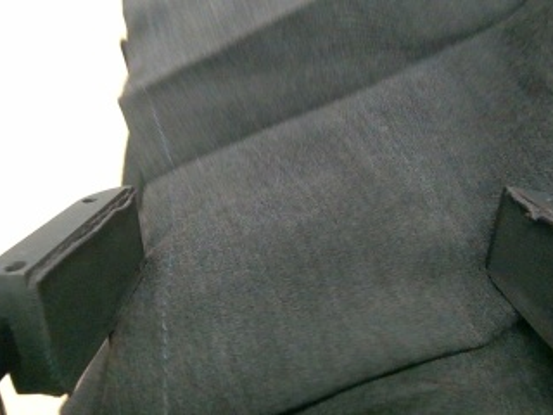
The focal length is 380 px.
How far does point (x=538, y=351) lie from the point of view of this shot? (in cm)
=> 8.6 centimeters
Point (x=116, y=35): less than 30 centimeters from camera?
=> Yes
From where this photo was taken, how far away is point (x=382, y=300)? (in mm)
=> 99 millimeters
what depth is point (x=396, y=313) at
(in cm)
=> 9.7 centimeters
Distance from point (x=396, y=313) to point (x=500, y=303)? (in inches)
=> 1.0 inches
